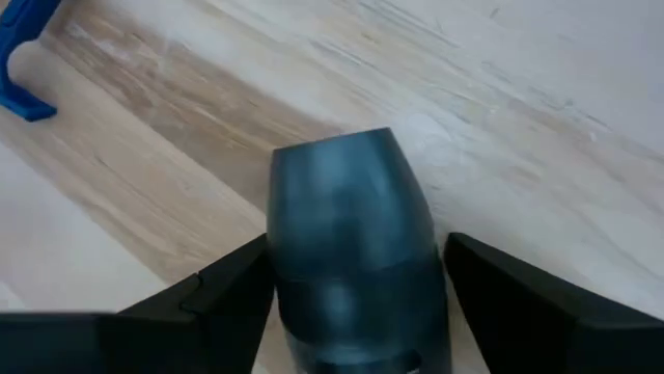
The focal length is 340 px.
The lateral offset of the dark grey bottle from the gripper fingertips is 0.005 m left.
